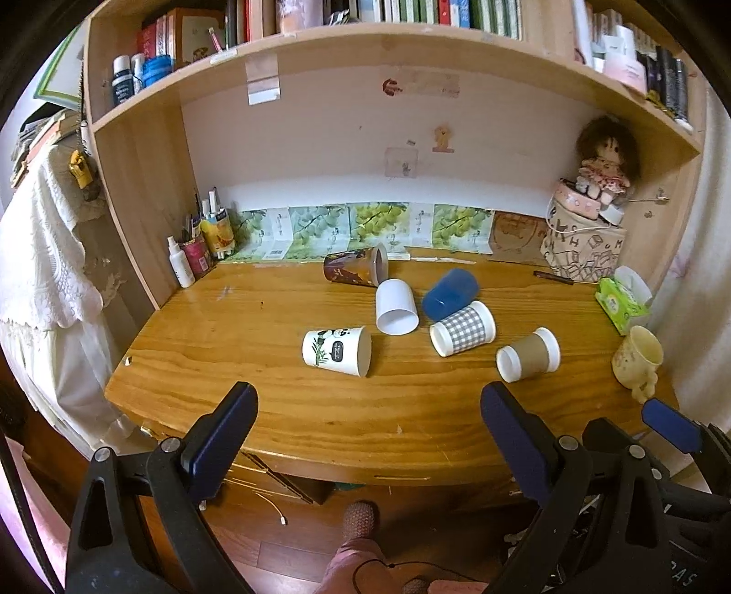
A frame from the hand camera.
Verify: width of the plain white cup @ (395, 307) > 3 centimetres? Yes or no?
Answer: Yes
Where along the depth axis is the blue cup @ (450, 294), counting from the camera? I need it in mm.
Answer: Approx. 454 millimetres
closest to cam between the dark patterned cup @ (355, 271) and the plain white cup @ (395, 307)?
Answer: The plain white cup
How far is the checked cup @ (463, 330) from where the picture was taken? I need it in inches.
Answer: Approx. 15.3 inches
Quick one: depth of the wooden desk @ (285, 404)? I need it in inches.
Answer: Approx. 14.4 inches
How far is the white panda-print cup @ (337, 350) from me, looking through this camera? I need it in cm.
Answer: Approx. 36.7 centimetres
